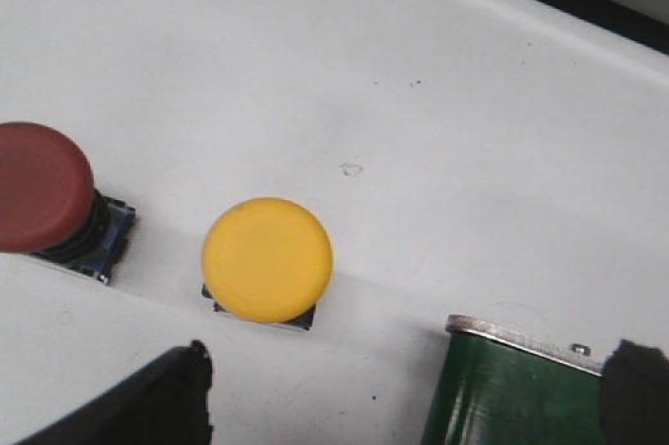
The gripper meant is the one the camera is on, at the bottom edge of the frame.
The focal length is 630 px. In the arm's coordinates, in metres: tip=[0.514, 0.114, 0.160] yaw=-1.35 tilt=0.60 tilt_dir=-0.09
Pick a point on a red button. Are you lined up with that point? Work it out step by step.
Red button: pixel (46, 181)
Spot straight below the gripper: (322, 400)
Error right in the picture ≈ -0.090 m
Error up in the picture ≈ 0.062 m
Picture right, in the arm's axes = (cos(yaw), sin(yaw)) = (cos(-1.35), sin(-1.35)) = (0.219, -0.976)
Picture up, in the arm's axes = (-sin(yaw), cos(yaw)) = (0.976, 0.219)
Move = error right · picture right + error up · picture up = -0.090 · (0.219, -0.976) + 0.062 · (0.976, 0.219) = (0.041, 0.101) m
Target = tip + move = (0.514, 0.114) + (0.041, 0.101) = (0.555, 0.215) m
Distance to move = √(0.041² + 0.101²) = 0.109 m
Lined up (within 0.02 m)? 0.109 ≥ 0.02, so no
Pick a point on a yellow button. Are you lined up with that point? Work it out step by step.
Yellow button: pixel (266, 251)
Spot straight below the gripper: (322, 400)
Error right in the picture ≈ -0.028 m
Error up in the picture ≈ 0.046 m
Picture right, in the arm's axes = (cos(yaw), sin(yaw)) = (cos(-1.35), sin(-1.35)) = (0.219, -0.976)
Picture up, in the arm's axes = (-sin(yaw), cos(yaw)) = (0.976, 0.219)
Move = error right · picture right + error up · picture up = -0.028 · (0.219, -0.976) + 0.046 · (0.976, 0.219) = (0.039, 0.037) m
Target = tip + move = (0.514, 0.114) + (0.039, 0.037) = (0.553, 0.151) m
Distance to move = √(0.039² + 0.037²) = 0.054 m
Lined up (within 0.02 m)? 0.054 ≥ 0.02, so no
